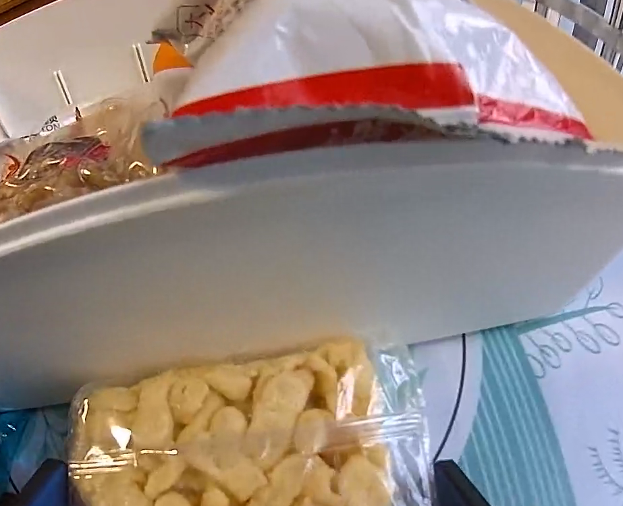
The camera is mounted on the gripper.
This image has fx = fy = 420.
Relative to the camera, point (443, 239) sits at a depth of 0.085 m.
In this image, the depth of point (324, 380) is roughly 0.102 m.
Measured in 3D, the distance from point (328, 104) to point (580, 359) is 0.144 m.
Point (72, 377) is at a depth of 0.102 m.
